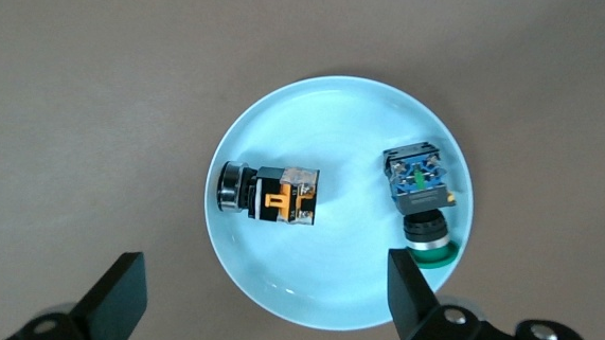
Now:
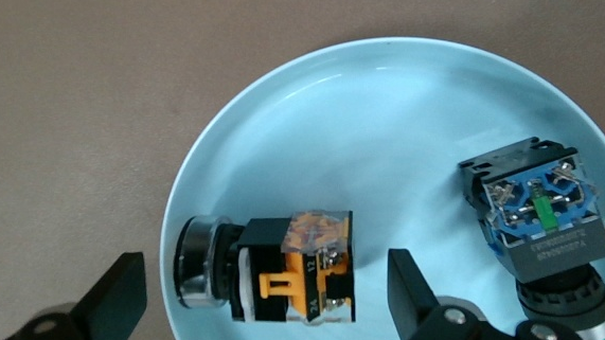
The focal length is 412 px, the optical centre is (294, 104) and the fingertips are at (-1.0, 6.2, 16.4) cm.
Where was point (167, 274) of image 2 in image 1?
[211, 192]
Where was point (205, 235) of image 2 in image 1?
[236, 172]
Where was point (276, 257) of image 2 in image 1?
[276, 185]
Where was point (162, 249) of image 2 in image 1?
[209, 178]
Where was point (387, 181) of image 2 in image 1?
[341, 155]
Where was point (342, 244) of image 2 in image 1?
[312, 183]
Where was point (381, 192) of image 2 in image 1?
[337, 161]
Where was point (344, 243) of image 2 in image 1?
[313, 183]
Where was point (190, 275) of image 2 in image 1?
[227, 192]
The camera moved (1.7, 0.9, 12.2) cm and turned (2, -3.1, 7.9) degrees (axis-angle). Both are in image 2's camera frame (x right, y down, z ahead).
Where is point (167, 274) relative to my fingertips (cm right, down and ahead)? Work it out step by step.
Match in image 1: (211, 192)
Lens distortion: small
Without the rotation = (211, 192) rotated by (-2, 3.1, -7.9) degrees = (247, 215)
Parallax in x = 247 − 167 = 80 px
Pixels from centre = 247 − 294 = -47 px
Depth = (focal length × move right − pixels from centre × move ahead) / parallax = (412 × 1.7 − (-47) × 12.2) / 80 = (700.4 − (-573.4)) / 80 = 1273.8 / 80 = 15.9 cm
Right of the camera = (x − centre x) × depth / focal length = (167 − 294) × 15.9 / 412 = -4.9 cm
Down from the camera = (y − centre y) × depth / focal length = (274 − 104) × 15.9 / 412 = 6.6 cm
From the fingertips = (right, down, depth) − fingertips = (-4.9, 6.6, 15.9) − (-1.0, 6.2, 16.4) = (-3.9, 0.4, -0.5) cm
Between the fingers? maybe
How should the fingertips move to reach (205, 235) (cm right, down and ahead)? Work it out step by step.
Match in image 1: (236, 172)
Lens distortion: small
Without the rotation = (236, 172) rotated by (-2, 3.1, -7.9) degrees = (269, 192)
Parallax in x = 269 − 205 = 64 px
Pixels from centre = 269 − 294 = -25 px
Depth = (focal length × move right − pixels from centre × move ahead) / parallax = (412 × 1.7 − (-25) × 12.2) / 64 = (700.4 − (-305)) / 64 = 1005.4 / 64 = 15.7 cm
Right of the camera = (x − centre x) × depth / focal length = (205 − 294) × 15.7 / 412 = -3.4 cm
Down from the camera = (y − centre y) × depth / focal length = (235 − 104) × 15.7 / 412 = 5.0 cm
From the fingertips = (right, down, depth) − fingertips = (-3.4, 5.0, 15.7) − (-1.0, 6.2, 16.4) = (-2.4, -1.2, -0.7) cm
Between the fingers? maybe
